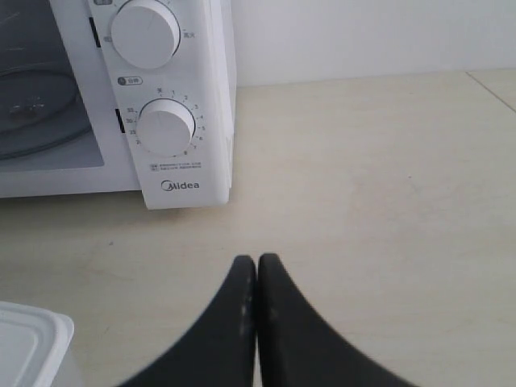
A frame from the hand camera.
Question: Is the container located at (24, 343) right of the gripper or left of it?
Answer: Left, I think.

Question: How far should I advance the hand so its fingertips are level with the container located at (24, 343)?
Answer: 6.8 cm from the fingertips.

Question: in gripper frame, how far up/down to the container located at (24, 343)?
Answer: Move 8.5 cm down.

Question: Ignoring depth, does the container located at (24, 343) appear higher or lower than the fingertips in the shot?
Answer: The container located at (24, 343) is lower in the shot.

